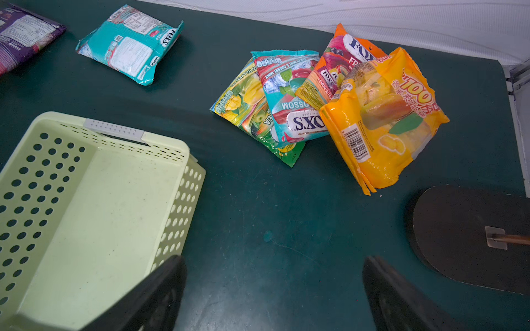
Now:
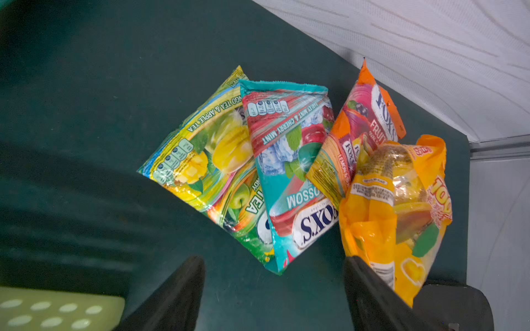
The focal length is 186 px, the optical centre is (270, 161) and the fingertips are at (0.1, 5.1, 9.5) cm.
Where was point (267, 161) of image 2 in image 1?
[268, 86]
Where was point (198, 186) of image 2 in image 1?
[236, 111]
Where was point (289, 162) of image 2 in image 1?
[283, 86]
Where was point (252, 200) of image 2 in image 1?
[267, 118]
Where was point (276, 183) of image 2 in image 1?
[274, 96]
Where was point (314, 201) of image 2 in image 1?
[304, 109]
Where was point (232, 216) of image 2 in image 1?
[255, 126]
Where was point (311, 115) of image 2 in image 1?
[299, 64]
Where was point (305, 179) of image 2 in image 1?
[295, 96]
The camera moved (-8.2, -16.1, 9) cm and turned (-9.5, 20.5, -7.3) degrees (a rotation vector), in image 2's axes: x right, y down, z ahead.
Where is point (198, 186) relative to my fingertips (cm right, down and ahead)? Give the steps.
Same point in image 1: (236, 111)
Lens distortion: small
Without the rotation = (236, 111) rotated by (9.5, -20.5, 7.3) degrees = (164, 56)
Disparity in y = 56 - 186 = -130 px
Pixels from centre = 56 - 161 = -105 px
Depth = (focal length * move down - pixels from centre * move ahead) / disparity = (186 * (-16.1) - (-105) * 9) / (-130) = (-2994.6 - (-945)) / (-130) = -2049.6 / (-130) = 15.8 cm
Right of the camera = (x - centre x) * depth / focal length = (198 - 270) * 15.8 / 186 = -6.1 cm
Down from the camera = (y - centre y) * depth / focal length = (186 - 161) * 15.8 / 186 = 2.1 cm
From the fingertips = (right, down, depth) - fingertips = (-6.1, 2.1, 15.8) - (0.1, 5.1, 9.5) = (-6.2, -3.0, 6.3) cm
Would the fingertips close on that exact spot? no
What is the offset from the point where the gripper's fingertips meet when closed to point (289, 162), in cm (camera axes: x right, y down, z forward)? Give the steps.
Same point in image 1: (283, 86)
Lens distortion: small, but non-square pixels can throw off triangulation
Estimated depth ~ 17.7 cm
Right of the camera = (x - centre x) * depth / focal length = (289 - 270) * 17.7 / 186 = 1.8 cm
Down from the camera = (y - centre y) * depth / focal length = (162 - 161) * 17.7 / 186 = 0.1 cm
From the fingertips = (right, down, depth) - fingertips = (1.8, 0.1, 17.7) - (0.1, 5.1, 9.5) = (1.7, -5.0, 8.2) cm
Would the fingertips close on that exact spot? no
